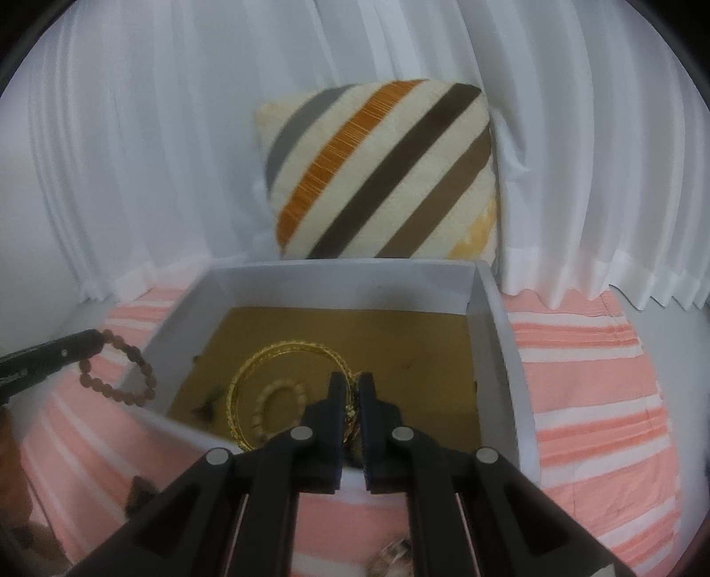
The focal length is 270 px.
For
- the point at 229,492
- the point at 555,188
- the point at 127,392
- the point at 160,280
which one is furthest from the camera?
the point at 160,280

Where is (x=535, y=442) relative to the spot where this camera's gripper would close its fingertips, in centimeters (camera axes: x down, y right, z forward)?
(7.3, 14.8, 3.3)

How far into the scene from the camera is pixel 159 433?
0.819ft

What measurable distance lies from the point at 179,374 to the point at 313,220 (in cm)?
32.8

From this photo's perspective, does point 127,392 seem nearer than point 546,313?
Yes

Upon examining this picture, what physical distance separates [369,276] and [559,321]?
1.138 feet

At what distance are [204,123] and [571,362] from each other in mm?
720

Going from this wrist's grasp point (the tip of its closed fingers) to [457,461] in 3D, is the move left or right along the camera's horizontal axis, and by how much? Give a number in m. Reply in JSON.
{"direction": "right", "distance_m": 0.030}

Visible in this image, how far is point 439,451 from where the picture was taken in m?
0.066

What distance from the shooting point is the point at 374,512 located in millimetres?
221

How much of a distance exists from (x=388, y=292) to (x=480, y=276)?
14.9 cm

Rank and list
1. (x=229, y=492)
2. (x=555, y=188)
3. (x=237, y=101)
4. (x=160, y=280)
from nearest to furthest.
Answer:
(x=229, y=492) < (x=555, y=188) < (x=237, y=101) < (x=160, y=280)

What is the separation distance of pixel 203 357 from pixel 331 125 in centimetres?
42.9

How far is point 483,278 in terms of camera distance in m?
0.332

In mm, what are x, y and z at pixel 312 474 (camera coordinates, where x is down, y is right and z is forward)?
(46, -11, 65)

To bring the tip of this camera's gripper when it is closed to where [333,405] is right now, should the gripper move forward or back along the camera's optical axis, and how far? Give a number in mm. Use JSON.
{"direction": "back", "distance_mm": 35}

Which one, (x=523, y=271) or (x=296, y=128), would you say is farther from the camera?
(x=523, y=271)

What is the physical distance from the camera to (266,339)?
43.6cm

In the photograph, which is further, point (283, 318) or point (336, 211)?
point (283, 318)

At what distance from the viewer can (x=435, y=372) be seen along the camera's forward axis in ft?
1.139

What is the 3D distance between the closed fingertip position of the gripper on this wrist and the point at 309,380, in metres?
0.250

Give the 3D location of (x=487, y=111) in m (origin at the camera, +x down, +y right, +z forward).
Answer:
(-0.303, 0.213, 0.304)

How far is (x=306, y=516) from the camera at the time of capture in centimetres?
22.2

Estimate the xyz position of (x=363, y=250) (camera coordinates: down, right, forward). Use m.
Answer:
(-0.082, 0.019, 0.401)

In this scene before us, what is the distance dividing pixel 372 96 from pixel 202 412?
528 millimetres

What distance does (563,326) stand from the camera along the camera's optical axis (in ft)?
1.205

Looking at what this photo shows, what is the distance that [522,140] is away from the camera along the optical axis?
293 mm
